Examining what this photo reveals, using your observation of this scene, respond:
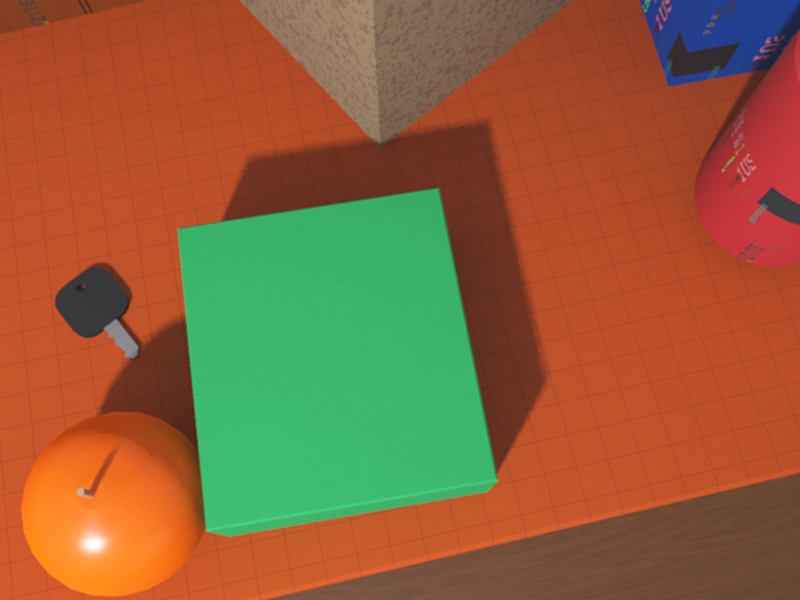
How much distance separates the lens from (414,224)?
34.3 centimetres

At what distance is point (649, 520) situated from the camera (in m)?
1.097

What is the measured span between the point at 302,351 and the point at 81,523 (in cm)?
9.8

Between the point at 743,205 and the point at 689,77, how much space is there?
0.090 metres

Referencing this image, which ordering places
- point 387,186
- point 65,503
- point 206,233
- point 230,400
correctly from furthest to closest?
point 387,186 > point 206,233 > point 230,400 > point 65,503

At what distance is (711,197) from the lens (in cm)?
36.9

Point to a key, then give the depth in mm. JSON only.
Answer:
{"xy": [96, 308], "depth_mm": 376}

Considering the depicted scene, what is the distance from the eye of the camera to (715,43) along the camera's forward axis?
0.382 meters

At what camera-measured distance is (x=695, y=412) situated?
36.4 centimetres

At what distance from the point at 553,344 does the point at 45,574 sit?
0.757ft

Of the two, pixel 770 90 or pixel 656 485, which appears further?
pixel 656 485

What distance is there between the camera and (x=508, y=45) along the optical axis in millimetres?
415

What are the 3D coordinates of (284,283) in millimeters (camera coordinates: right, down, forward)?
(-45, -6, 335)

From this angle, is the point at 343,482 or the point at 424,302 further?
the point at 424,302

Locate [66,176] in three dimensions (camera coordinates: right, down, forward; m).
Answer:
(-0.155, -0.058, 0.399)

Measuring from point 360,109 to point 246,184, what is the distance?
2.49 inches

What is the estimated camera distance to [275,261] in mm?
338

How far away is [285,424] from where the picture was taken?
0.318 m
